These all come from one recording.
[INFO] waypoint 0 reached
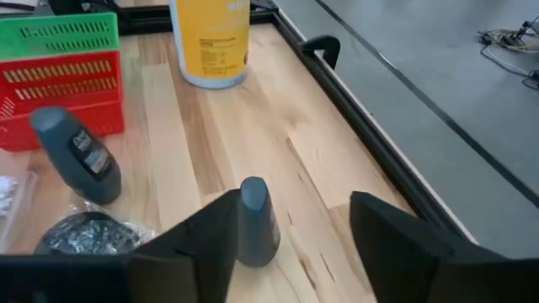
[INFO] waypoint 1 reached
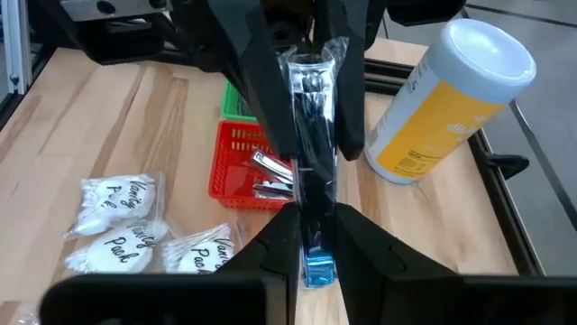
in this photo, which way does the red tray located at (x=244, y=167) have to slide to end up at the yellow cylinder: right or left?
right
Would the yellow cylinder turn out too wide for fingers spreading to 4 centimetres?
yes
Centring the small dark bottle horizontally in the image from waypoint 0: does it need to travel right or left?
right
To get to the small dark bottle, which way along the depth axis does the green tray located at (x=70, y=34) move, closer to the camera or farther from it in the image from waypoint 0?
closer
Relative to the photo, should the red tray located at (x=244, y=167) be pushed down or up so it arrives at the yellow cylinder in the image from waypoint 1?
up
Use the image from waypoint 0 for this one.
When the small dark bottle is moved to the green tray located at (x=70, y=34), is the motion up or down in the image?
up
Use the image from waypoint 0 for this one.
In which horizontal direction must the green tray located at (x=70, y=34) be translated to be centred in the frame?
right
